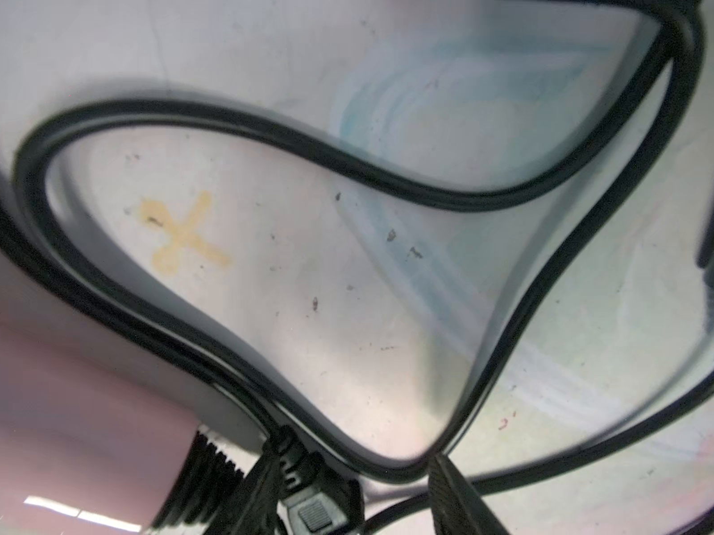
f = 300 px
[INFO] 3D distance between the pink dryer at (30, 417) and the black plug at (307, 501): 7.4 cm
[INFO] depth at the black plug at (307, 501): 9.2 cm
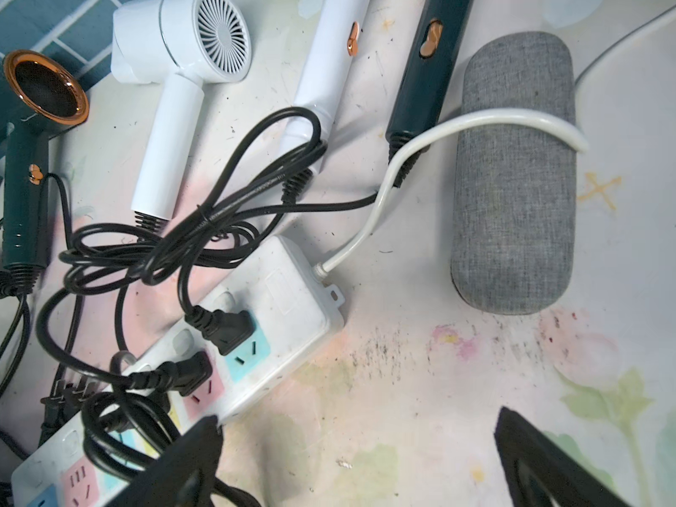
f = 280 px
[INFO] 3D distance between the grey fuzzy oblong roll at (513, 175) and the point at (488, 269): 4.9 cm
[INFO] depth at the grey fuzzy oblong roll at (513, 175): 15.1 cm
